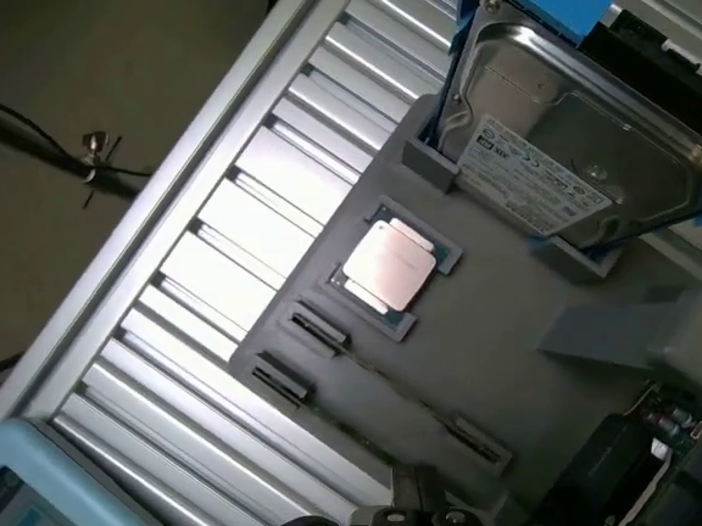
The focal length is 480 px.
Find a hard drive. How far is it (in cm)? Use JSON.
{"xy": [566, 151], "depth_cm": 17.7}
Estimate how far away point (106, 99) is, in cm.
106.8
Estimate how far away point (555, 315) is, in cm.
28.3
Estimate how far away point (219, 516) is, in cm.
28.5
